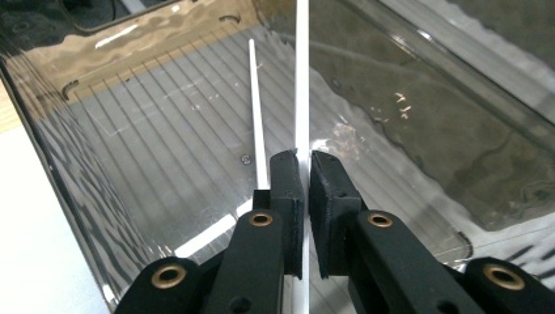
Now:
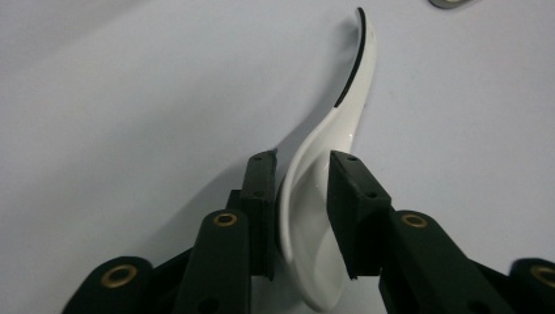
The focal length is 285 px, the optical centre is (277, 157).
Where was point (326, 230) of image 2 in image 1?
out of view
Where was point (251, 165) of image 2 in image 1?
on the gripper
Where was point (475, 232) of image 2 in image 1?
out of view
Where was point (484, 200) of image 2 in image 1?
out of view
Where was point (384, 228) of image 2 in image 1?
on the gripper
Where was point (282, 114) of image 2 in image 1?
out of view
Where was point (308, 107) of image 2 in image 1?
out of view
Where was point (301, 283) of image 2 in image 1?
out of view
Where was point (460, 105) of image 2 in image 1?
out of view
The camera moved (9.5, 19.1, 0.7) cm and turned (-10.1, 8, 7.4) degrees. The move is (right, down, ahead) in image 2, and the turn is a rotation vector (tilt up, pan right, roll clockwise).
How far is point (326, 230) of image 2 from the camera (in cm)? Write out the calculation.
Same point in image 1: out of view, so can't triangulate
Estimated depth ≈ 9.6 cm
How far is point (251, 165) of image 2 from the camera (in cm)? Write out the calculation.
Same point in image 1: it moves with the camera, so can't triangulate
Estimated depth ≈ 9.0 cm
